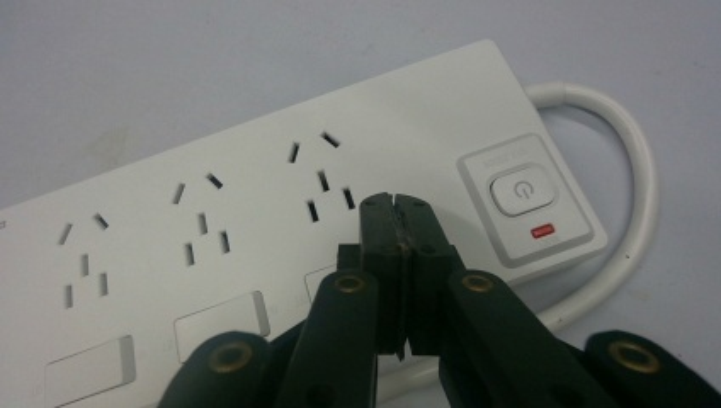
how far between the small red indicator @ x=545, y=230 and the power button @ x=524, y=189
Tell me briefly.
About 14 mm.
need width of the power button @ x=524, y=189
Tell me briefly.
13 mm, roughly.
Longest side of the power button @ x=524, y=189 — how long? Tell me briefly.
19 mm or so.
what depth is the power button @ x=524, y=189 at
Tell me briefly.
I'd estimate 114 mm.
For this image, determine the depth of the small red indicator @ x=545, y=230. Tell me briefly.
Approximately 109 mm.
